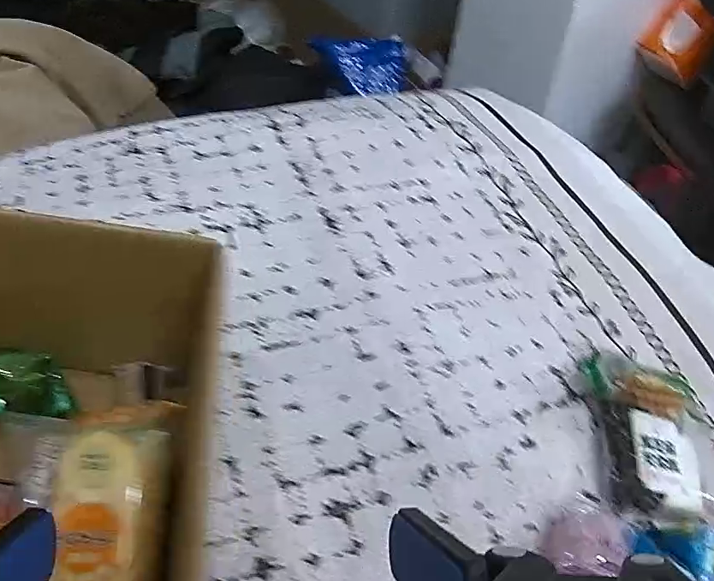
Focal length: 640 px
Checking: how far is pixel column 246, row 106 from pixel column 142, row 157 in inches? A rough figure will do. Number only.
36

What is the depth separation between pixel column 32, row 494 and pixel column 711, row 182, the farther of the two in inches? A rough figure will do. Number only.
20

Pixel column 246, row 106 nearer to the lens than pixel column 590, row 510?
nope

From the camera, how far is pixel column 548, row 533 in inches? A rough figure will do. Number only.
11

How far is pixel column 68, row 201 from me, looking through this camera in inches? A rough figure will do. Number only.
15

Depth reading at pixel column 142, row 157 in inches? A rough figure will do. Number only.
17

